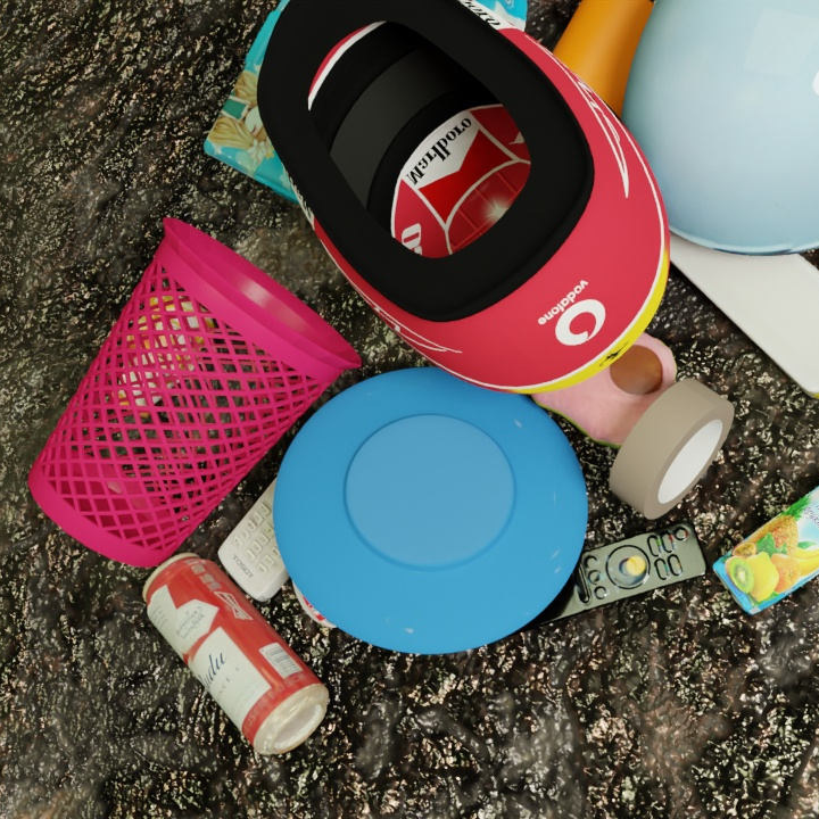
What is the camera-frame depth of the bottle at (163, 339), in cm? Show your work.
Opposite edges: (162, 295), (162, 405)
True size across the view ≈ 9.5 cm
Size in the image = 405 - 295 = 110 px
Focal length ≈ 1040 px
Distance from the camera = focal length * true size / size in the image = 1040 * 9.5 / 110 = 89.8 cm
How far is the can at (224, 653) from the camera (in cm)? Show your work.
Opposite edges: (159, 565), (307, 738)
True size across the view ≈ 17.5 cm
Size in the image = sqrt((307 - 159)^2 + (738 - 565)^2) = 228 px
Distance from the camera = focal length * true size / size in the image = 1040 * 17.5 / 228 = 79.8 cm
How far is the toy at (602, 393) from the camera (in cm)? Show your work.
Opposite edges: (552, 412), (669, 348)
True size across the view ≈ 9.5 cm
Size in the image = sqrt((669 - 552)^2 + (412 - 348)^2) = 133 px
Distance from the camera = focal length * true size / size in the image = 1040 * 9.5 / 133 = 74.3 cm
